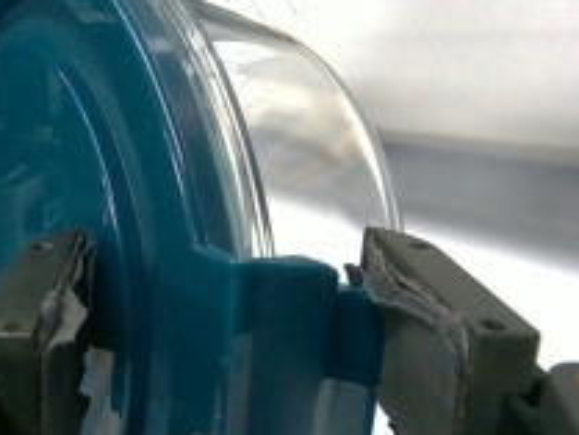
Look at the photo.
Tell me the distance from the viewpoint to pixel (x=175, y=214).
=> 0.077 meters.
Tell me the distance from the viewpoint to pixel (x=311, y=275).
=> 0.074 meters.
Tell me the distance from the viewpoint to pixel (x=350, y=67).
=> 0.380 meters.
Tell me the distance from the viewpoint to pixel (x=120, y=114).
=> 0.086 meters.
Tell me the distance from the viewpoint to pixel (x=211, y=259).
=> 0.071 meters.
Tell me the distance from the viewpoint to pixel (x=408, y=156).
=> 0.336 meters.
